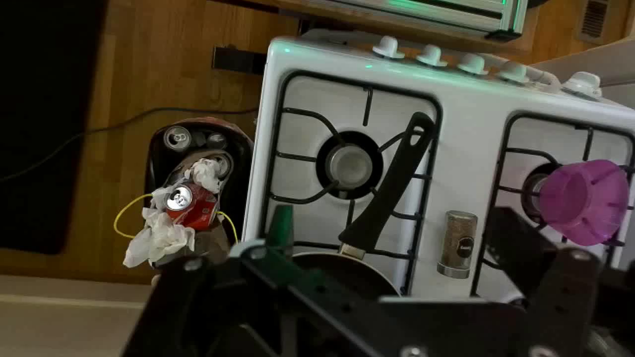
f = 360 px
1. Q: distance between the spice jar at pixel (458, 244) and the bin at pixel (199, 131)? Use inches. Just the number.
25.6
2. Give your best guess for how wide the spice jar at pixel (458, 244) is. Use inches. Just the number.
1.7
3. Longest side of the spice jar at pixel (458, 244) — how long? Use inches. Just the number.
3.8
